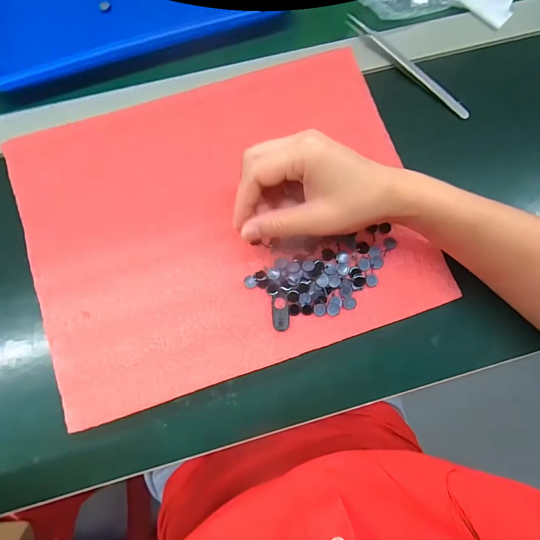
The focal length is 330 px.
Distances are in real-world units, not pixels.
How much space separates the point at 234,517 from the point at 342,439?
0.543 feet

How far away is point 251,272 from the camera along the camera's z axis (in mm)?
287

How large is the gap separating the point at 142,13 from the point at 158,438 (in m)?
0.424

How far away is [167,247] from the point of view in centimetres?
29.0

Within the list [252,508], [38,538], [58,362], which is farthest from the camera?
[38,538]

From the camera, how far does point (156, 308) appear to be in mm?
280

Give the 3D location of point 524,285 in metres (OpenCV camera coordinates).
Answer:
(0.207, 0.013, 0.267)

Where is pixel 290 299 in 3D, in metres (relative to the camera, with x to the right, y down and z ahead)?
(0.017, 0.025, 0.281)

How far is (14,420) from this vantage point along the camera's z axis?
27.2 cm

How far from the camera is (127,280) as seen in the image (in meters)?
0.284

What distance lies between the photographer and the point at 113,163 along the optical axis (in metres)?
0.305

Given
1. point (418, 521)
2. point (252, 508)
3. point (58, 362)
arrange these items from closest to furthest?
1. point (418, 521)
2. point (252, 508)
3. point (58, 362)

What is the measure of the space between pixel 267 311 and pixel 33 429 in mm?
212

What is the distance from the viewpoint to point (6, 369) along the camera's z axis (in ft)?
0.910

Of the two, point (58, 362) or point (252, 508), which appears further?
point (58, 362)

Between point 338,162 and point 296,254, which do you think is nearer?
point 338,162

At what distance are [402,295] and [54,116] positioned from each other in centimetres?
36.2

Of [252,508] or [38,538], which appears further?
[38,538]

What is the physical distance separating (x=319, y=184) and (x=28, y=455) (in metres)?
0.309

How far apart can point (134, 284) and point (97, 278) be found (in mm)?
32

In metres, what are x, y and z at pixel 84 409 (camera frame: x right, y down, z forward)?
(-0.147, 0.111, 0.264)

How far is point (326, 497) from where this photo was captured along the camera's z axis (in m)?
0.235

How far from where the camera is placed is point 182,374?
0.271m
